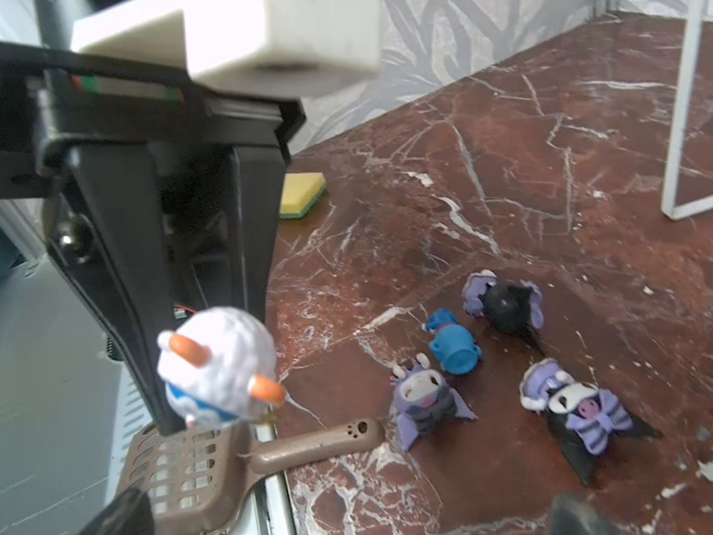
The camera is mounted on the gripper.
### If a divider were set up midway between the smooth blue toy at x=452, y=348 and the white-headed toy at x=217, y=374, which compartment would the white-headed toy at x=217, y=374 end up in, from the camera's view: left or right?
left

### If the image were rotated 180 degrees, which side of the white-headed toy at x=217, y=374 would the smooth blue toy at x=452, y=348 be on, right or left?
left

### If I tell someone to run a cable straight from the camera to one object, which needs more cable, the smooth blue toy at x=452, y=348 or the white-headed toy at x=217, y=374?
the smooth blue toy

